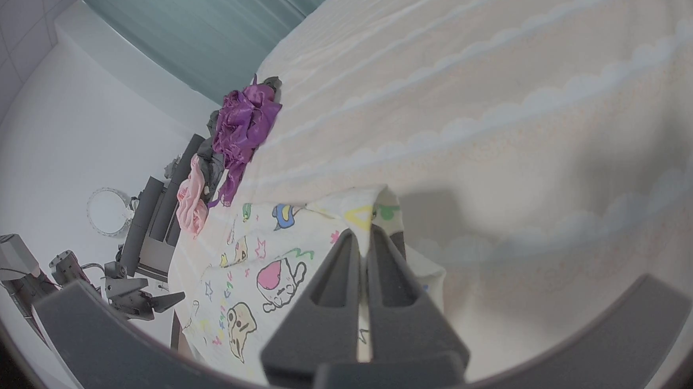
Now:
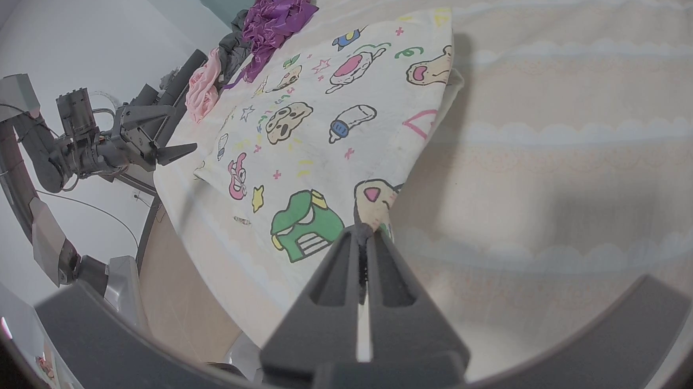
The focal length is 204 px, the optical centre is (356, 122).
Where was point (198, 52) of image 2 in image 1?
[196, 137]
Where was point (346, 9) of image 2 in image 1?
[303, 117]
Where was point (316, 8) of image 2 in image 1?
[279, 106]
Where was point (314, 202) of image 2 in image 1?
out of view
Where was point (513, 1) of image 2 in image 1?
[514, 110]
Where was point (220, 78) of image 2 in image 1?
[206, 190]
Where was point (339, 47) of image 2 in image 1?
[279, 235]
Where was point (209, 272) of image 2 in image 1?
out of view
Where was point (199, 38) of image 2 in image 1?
[193, 122]
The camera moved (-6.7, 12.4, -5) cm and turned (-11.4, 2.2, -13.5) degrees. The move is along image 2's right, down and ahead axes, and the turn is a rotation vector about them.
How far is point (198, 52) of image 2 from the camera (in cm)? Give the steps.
In image 1: (196, 137)
Lens distortion: too large to triangulate
Estimated depth: about 184.2 cm
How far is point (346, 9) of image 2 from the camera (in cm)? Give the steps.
In image 1: (303, 117)
Lens distortion: too large to triangulate
Estimated depth: about 36.2 cm
